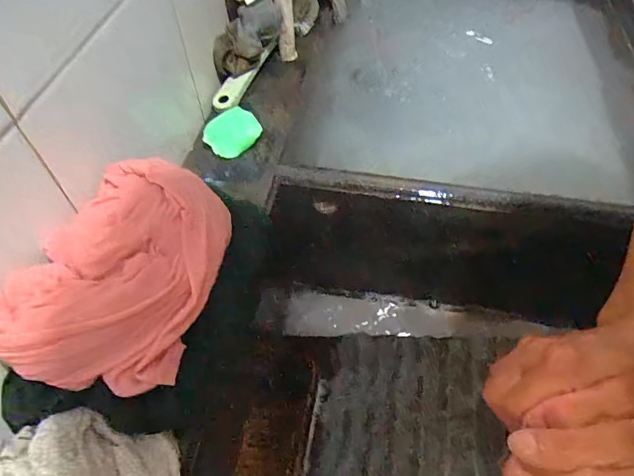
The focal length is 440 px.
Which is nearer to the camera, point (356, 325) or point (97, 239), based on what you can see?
point (97, 239)

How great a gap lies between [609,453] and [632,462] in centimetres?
1.1

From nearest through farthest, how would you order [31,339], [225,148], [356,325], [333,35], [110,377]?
1. [31,339]
2. [110,377]
3. [225,148]
4. [356,325]
5. [333,35]

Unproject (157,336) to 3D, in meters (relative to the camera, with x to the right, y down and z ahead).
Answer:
(-0.090, 0.055, 0.250)

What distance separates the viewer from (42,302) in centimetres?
22.9

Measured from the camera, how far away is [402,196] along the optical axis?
1.378 ft

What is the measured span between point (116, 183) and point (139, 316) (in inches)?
3.86

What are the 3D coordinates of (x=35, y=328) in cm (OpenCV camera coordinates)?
(-13.8, 4.4, 21.7)

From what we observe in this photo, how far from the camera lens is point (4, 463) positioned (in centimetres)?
21.2

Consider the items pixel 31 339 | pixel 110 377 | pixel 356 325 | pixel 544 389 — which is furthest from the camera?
pixel 356 325

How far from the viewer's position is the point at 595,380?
270 millimetres

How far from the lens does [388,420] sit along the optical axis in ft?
1.29

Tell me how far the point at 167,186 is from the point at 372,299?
1.078 ft

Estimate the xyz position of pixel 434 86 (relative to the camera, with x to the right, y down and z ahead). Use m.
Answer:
(0.241, -0.312, 0.908)

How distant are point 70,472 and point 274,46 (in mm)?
441

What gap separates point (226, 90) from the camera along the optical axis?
0.48 m

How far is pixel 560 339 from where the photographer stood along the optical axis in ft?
0.99

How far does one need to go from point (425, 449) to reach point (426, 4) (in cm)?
73.8

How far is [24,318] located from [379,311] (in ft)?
1.28

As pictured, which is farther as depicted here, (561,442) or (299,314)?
(299,314)

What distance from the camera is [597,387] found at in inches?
10.56

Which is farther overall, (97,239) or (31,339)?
(97,239)

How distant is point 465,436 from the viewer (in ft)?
1.19
